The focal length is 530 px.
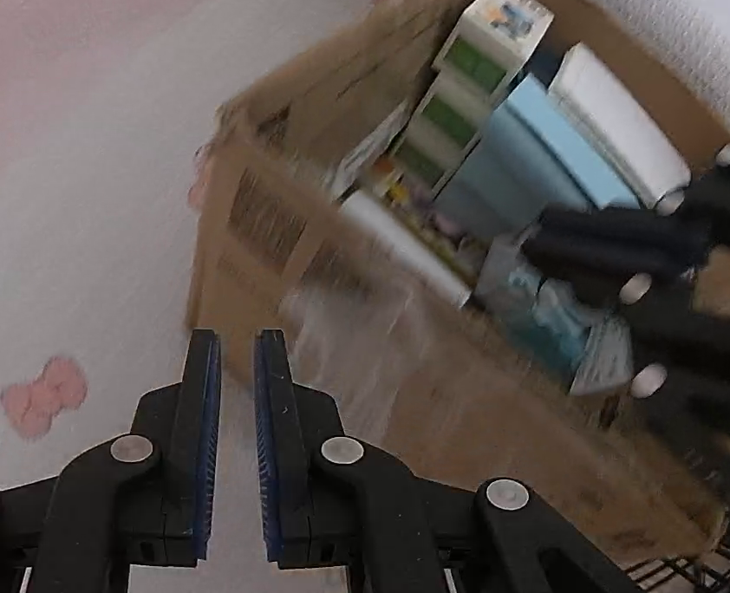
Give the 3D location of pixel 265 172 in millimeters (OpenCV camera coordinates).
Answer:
(-31, -39, 165)

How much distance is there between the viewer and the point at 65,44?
34.3cm

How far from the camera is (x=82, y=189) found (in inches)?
12.90

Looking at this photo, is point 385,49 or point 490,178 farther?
point 490,178

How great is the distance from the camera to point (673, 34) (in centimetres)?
29.8

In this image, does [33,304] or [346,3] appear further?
[346,3]

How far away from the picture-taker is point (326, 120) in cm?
24.1

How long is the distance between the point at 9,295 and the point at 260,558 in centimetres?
22.7

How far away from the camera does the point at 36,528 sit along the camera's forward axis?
0.207 ft

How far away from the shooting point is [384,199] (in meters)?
0.357

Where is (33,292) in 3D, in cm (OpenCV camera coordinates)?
(-20.7, 0.4, 28.9)

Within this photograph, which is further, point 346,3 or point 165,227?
point 346,3

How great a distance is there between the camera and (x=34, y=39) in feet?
1.046

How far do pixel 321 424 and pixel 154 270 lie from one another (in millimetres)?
269

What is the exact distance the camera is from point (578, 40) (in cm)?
32.4

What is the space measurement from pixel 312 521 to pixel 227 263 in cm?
15.4

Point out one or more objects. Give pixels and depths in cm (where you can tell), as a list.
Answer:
- open cardboard box [257,189]: 17.2 cm
- black wire rack [717,570]

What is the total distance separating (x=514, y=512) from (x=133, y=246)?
1.036ft
